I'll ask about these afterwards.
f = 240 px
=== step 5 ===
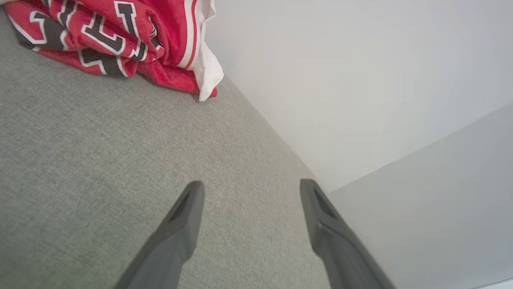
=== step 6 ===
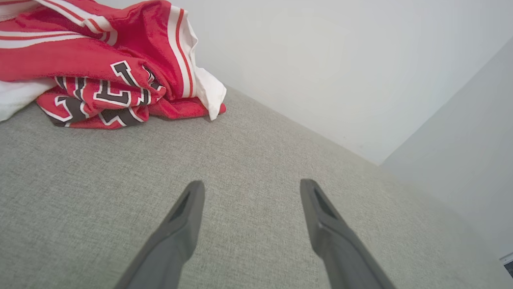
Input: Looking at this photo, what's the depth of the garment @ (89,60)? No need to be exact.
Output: roughly 20 cm
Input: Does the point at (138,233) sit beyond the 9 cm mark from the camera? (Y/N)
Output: Y
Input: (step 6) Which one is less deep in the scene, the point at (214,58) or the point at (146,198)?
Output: the point at (146,198)
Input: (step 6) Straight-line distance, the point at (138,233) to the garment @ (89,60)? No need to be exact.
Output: roughly 15 cm
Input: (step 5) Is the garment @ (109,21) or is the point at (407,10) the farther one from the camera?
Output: the point at (407,10)
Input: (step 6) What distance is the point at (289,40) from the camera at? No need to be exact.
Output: roughly 57 cm
